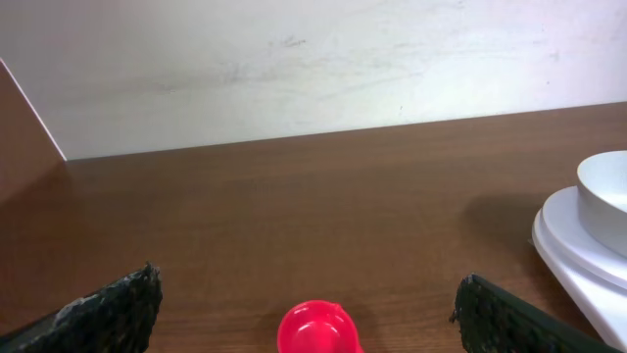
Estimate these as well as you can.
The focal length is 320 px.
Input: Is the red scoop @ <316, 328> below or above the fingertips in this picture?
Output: Below.
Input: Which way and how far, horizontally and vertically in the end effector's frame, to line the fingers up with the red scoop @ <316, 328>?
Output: 0.003 metres to the right, then 0.144 metres down.
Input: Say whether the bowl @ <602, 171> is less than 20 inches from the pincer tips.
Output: Yes.
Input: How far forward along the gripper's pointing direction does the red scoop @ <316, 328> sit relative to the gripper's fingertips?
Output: 0.100 metres.
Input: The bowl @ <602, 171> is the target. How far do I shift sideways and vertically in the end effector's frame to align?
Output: 0.264 metres to the right, then 0.049 metres down.
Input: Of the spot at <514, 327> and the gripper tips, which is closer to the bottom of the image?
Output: The spot at <514, 327>.
